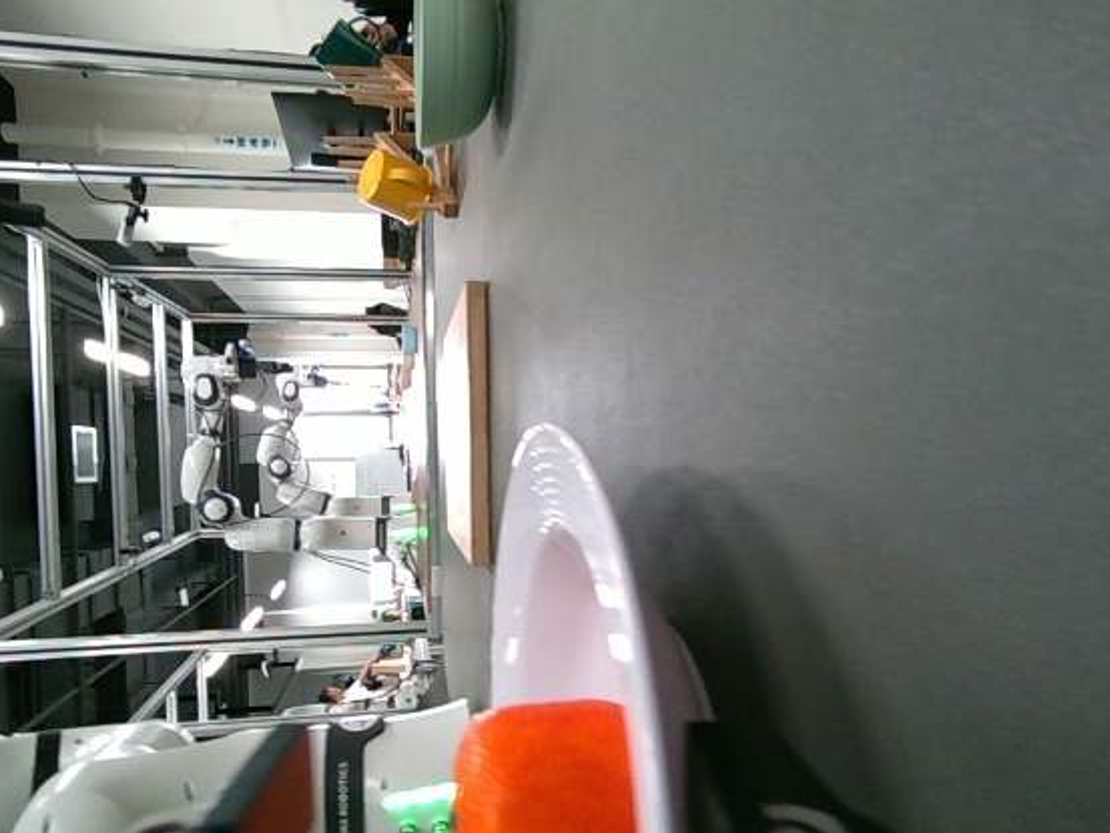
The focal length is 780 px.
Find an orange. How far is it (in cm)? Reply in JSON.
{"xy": [542, 827], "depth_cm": 19.8}
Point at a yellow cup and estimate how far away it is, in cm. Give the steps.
Position in the image: (392, 181)
Opposite edges: (363, 171), (427, 200)
Apparent size = √((427 - 363)² + (200 - 171)²) = 70 px
Actual size ≈ 8.5 cm
Distance = focal length · actual size / apparent size = 780 · 8.5 / 70 = 94.7 cm
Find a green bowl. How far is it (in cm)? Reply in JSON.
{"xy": [458, 31], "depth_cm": 49.4}
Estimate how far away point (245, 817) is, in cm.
12.2
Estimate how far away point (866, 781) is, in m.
0.13
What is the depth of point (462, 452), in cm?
71.2
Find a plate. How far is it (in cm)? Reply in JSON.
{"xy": [575, 633], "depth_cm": 26.8}
